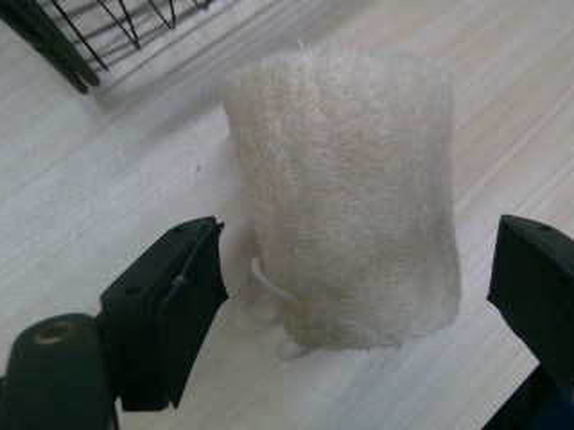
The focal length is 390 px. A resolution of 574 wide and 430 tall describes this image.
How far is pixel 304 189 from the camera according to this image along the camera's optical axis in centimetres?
9.2

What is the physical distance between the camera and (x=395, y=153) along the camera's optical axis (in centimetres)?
9.0

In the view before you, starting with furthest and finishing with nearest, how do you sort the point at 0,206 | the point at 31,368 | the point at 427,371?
1. the point at 427,371
2. the point at 0,206
3. the point at 31,368

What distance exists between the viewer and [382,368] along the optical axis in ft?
0.517

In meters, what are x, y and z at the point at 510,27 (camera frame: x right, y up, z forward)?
(0.101, 0.085, 0.167)

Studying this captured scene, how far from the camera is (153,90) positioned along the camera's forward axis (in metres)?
0.141

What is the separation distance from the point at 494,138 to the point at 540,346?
115 mm

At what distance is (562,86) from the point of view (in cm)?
17.2

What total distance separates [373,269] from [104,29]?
0.398 ft

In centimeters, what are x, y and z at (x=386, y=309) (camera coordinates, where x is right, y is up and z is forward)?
(2.4, -2.3, 9.3)

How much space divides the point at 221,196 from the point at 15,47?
0.265 feet

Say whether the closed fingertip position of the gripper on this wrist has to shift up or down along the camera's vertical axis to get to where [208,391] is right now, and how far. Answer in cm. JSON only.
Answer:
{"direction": "down", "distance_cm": 5.8}

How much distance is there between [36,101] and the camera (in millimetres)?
135

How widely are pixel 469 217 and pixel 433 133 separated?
8.3cm

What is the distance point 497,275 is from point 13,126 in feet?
0.504

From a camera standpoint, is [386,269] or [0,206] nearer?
[386,269]

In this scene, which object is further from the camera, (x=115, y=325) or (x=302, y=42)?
(x=302, y=42)

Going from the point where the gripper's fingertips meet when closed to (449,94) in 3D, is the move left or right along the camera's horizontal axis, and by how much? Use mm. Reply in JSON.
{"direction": "right", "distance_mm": 25}

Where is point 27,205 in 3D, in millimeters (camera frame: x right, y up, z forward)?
(-85, 3, 135)

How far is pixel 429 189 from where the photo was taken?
0.095 meters

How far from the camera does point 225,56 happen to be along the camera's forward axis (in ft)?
0.476

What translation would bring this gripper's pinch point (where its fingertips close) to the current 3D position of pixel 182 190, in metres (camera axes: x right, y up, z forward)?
(-0.056, 0.016, 0.031)

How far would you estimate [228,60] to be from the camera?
145mm

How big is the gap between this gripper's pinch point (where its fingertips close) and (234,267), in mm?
53

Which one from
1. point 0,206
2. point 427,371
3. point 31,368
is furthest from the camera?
point 427,371

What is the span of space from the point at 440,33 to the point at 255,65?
0.108 m

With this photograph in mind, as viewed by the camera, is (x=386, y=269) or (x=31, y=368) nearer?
(x=31, y=368)
